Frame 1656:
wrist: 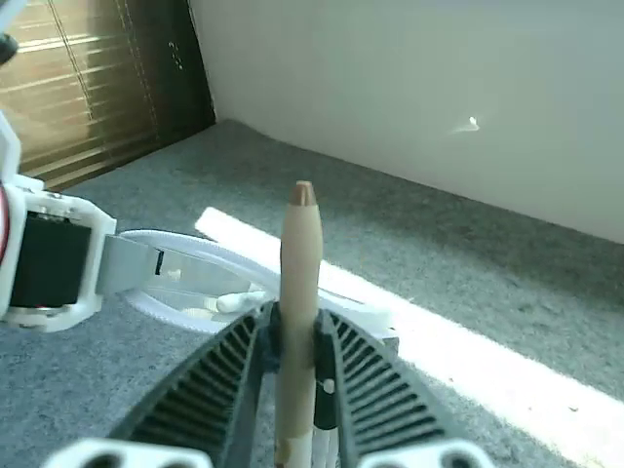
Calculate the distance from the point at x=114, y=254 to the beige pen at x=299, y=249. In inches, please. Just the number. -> 4.0
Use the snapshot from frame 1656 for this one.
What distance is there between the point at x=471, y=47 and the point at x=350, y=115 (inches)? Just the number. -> 7.3
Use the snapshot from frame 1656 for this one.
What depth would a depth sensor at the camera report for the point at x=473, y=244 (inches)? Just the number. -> 17.9
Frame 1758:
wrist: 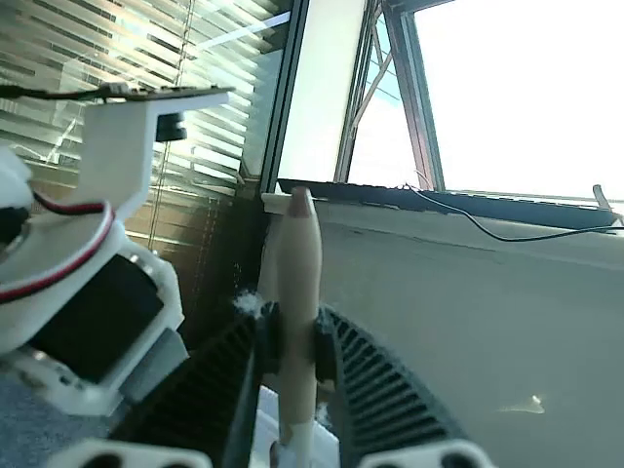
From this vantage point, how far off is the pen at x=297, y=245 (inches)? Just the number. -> 4.5
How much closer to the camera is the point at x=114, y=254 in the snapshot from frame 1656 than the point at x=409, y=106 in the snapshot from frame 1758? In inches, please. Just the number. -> 31.8
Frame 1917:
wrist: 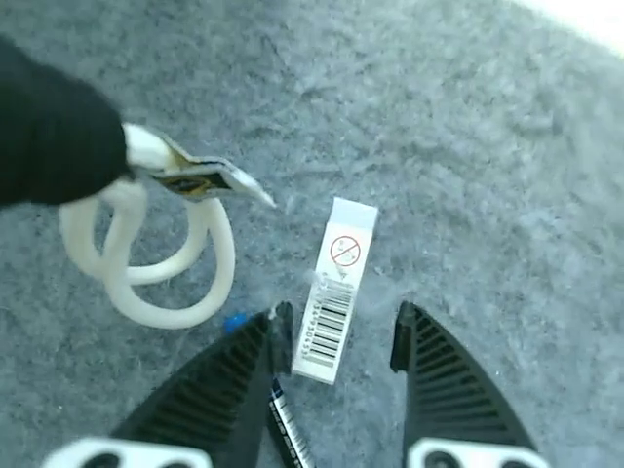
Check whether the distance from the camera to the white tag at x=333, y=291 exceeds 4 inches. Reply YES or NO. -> YES.
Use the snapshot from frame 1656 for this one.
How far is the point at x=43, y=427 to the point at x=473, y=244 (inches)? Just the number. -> 16.0
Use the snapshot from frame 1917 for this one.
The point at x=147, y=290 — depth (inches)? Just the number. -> 6.5
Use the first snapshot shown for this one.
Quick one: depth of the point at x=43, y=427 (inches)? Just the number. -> 12.7
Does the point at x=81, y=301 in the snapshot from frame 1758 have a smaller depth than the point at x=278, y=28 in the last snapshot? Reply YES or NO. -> YES.
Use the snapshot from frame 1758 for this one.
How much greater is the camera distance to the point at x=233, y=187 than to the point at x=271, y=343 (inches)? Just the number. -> 25.1
